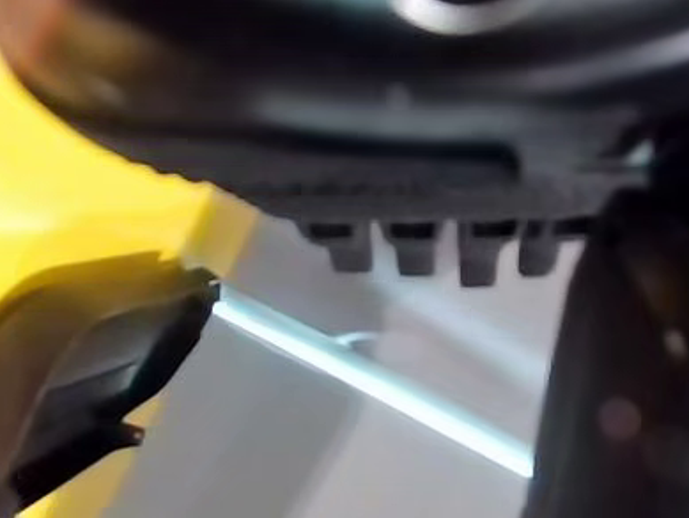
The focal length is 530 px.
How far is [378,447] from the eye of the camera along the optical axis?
2.188ft

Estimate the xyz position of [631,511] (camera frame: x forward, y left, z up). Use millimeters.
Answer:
(45, -28, -24)

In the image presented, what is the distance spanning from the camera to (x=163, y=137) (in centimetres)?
5.9

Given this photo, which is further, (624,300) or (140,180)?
(140,180)

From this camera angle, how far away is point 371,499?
2.189 feet

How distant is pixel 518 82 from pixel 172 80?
3.1 centimetres

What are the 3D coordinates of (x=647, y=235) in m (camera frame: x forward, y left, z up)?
(0.048, -0.029, 0.003)

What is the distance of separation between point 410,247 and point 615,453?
2.20 inches

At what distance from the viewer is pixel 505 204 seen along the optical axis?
0.069 m

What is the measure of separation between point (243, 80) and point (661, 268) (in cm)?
4.2

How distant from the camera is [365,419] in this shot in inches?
26.48

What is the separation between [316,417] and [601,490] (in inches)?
26.30

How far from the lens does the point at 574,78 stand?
0.047 m

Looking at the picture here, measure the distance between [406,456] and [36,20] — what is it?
671 millimetres

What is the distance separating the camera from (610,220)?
2.13 inches

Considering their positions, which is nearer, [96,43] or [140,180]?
[96,43]

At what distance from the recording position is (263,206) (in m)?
0.078

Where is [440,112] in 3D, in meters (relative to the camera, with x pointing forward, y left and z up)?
(0.051, -0.009, 0.014)

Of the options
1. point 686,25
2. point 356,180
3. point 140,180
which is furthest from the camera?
point 140,180

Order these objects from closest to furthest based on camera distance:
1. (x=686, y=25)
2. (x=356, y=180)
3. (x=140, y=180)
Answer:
(x=686, y=25) < (x=356, y=180) < (x=140, y=180)

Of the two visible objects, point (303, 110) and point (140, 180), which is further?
point (140, 180)

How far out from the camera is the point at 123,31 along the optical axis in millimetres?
53
